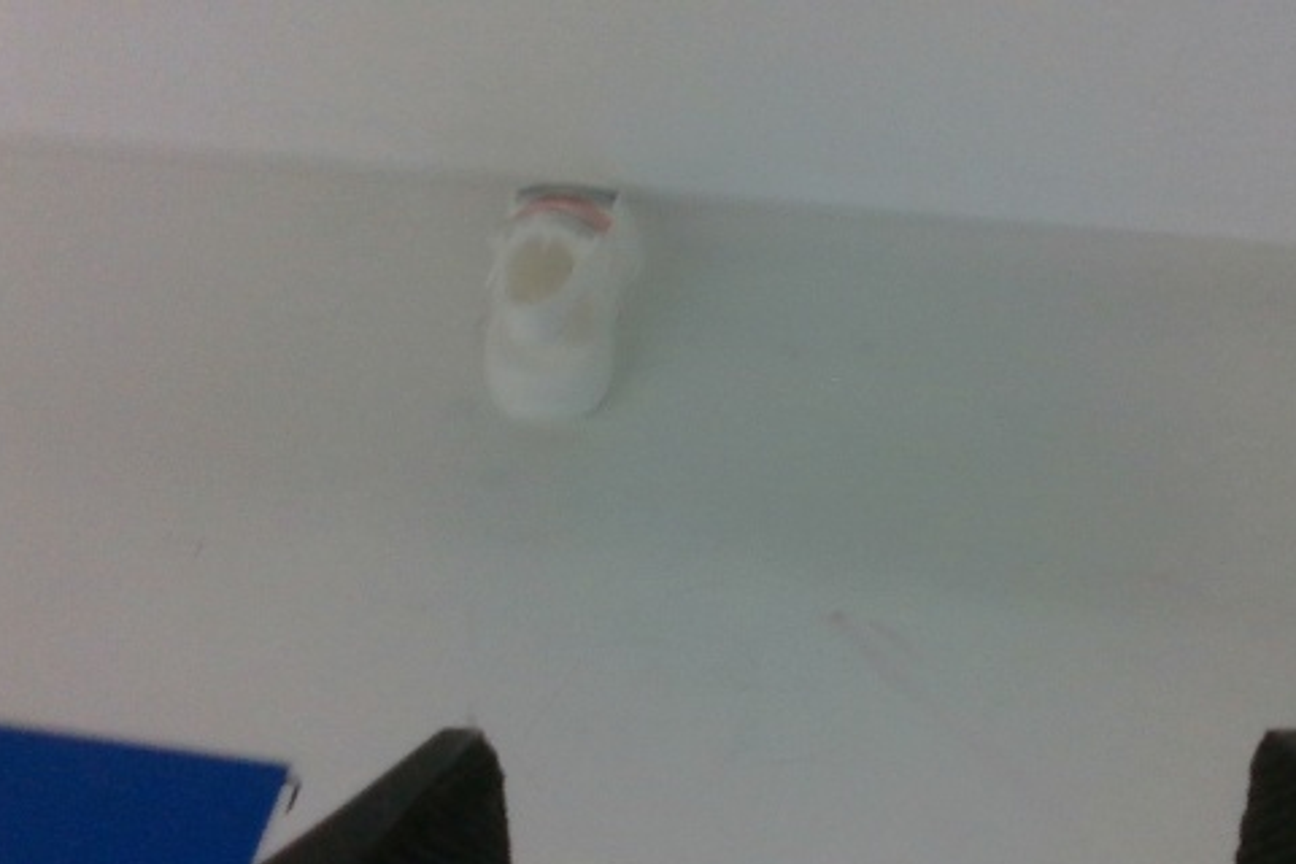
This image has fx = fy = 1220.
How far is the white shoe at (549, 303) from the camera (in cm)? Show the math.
True span ≈ 5.0 cm
Opposite edges: (489, 301), (618, 306)
Apparent span = sqrt((618 - 489)^2 + (306 - 301)^2) = 129 px
Depth = focal length * true span / apparent span = 1220 * 5.0 / 129 = 47.3 cm
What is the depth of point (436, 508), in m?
0.458
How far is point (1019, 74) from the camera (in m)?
0.509
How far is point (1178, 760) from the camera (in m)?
0.408
